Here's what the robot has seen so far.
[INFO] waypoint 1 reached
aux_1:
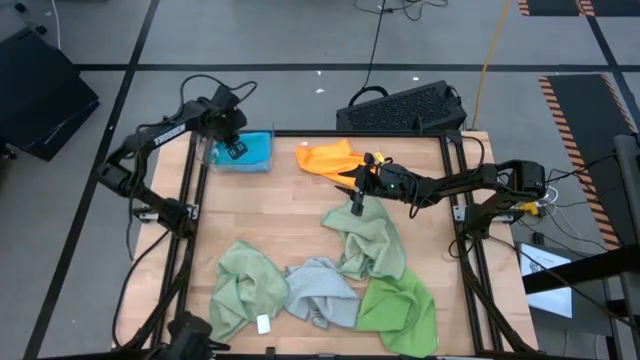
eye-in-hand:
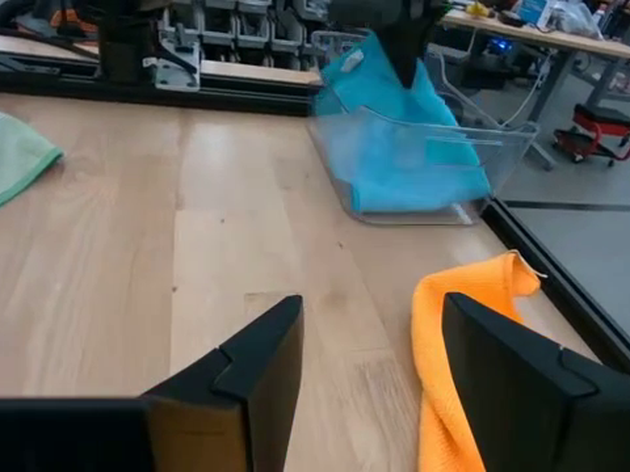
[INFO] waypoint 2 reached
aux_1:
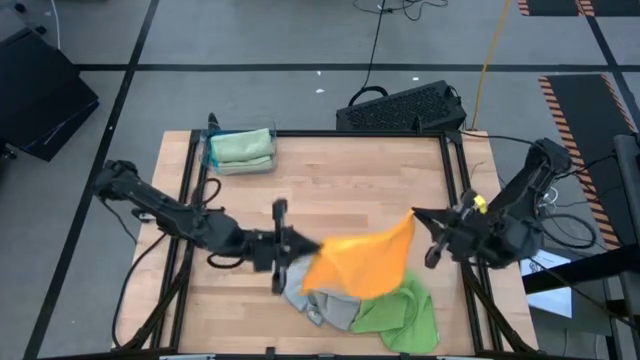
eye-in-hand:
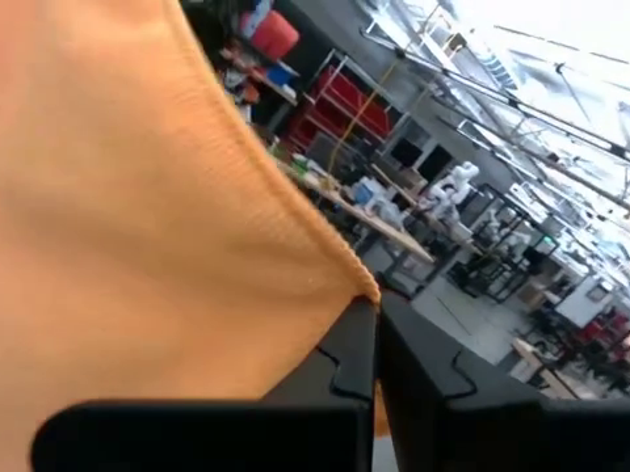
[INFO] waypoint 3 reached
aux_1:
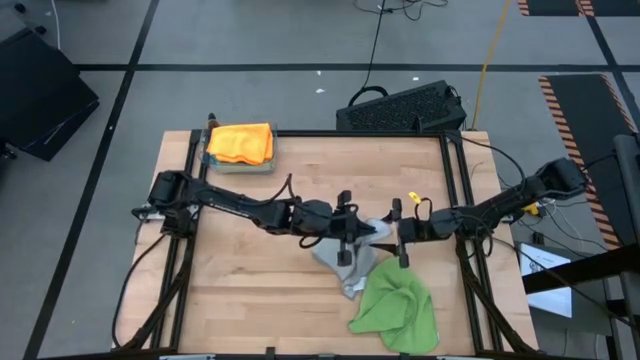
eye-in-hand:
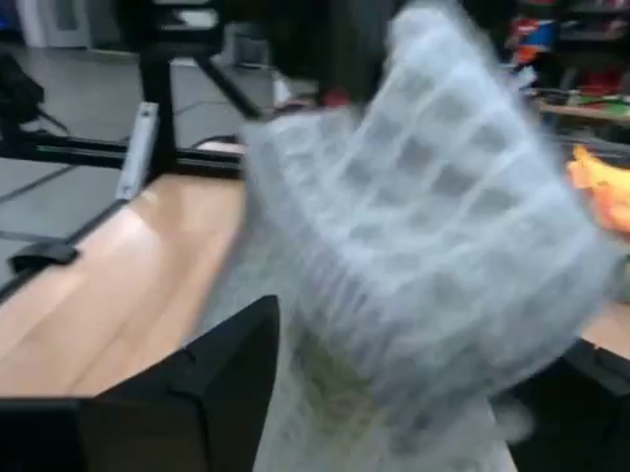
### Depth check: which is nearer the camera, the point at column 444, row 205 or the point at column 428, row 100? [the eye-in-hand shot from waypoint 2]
The point at column 444, row 205.

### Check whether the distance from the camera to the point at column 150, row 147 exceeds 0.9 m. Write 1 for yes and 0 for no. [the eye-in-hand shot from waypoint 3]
0

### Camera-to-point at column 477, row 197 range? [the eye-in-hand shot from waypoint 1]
0.40 m.

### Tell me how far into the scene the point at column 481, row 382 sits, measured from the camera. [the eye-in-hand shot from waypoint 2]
0.06 m.

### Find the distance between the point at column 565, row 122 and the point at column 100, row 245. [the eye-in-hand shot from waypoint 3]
2.21 m.

